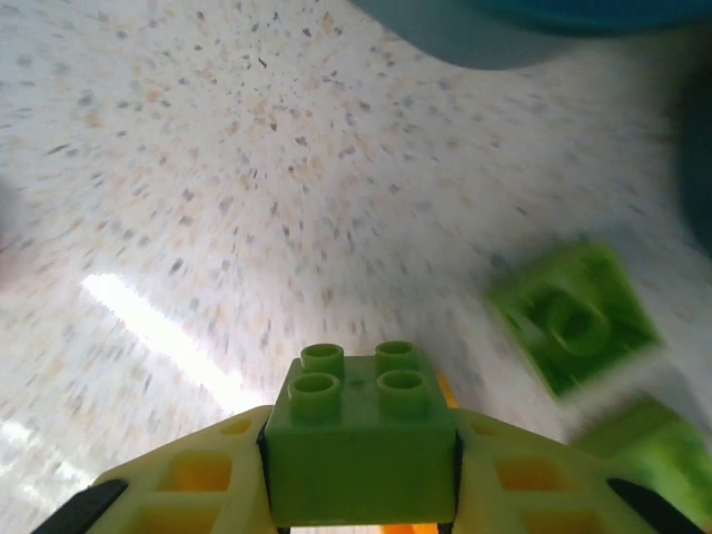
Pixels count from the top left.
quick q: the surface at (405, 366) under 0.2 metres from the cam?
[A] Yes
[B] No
[A]

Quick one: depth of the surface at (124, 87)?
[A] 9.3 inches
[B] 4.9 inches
[B]

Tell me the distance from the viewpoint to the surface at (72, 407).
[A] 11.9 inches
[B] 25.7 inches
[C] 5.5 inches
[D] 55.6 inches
[C]

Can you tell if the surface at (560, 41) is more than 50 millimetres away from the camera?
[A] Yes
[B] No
[A]

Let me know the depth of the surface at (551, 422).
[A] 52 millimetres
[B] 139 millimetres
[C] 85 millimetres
[B]

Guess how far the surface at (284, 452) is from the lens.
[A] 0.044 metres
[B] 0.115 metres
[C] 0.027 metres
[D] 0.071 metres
[D]

